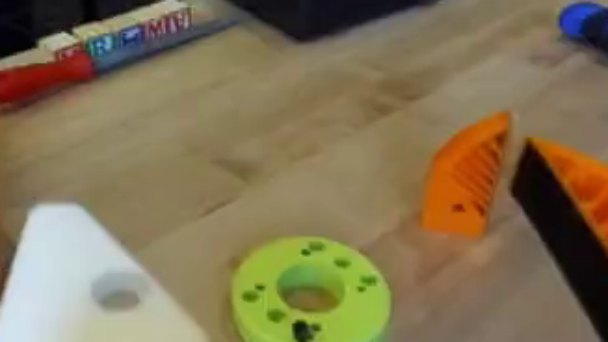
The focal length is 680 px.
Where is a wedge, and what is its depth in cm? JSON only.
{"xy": [469, 175], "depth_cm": 42.5}
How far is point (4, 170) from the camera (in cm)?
52.1
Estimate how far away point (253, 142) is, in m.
0.54
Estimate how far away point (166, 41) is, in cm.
68.7
